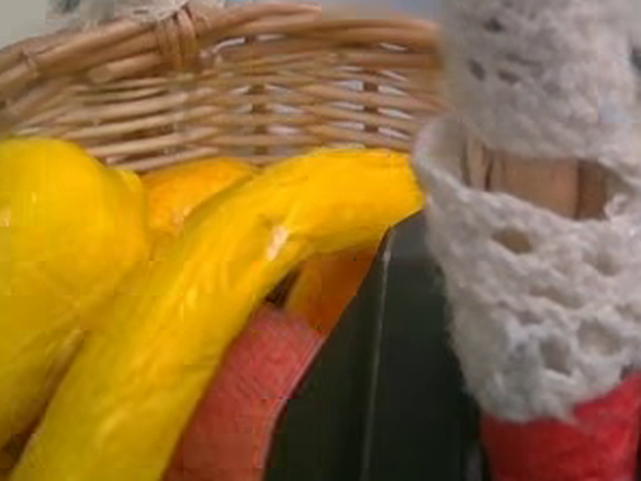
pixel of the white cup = not visible
pixel of the curved yellow banana = column 160, row 376
